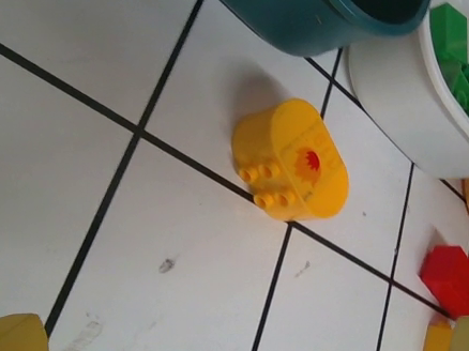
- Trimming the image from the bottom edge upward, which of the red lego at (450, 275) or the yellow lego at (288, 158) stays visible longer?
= the yellow lego
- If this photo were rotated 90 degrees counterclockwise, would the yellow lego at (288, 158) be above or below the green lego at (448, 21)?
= below
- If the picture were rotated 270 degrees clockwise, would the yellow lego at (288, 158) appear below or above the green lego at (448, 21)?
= below
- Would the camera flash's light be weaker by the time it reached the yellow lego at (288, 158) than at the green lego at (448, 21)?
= no
